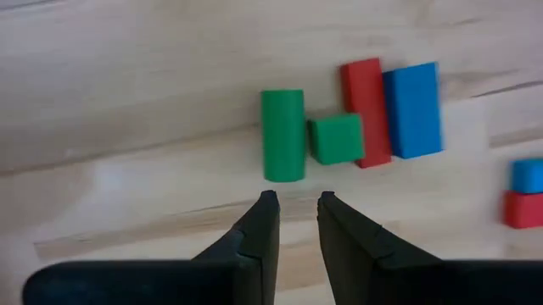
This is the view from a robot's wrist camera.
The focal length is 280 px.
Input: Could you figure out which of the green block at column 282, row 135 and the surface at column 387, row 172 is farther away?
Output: surface at column 387, row 172
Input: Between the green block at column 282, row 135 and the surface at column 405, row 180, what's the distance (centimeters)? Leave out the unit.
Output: 11.2
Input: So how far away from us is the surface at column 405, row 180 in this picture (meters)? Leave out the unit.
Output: 0.217
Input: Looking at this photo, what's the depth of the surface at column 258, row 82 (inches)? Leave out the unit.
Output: 7.7
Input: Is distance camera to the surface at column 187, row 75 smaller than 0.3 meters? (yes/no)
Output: Yes.
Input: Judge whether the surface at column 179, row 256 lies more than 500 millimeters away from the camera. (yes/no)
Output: No.
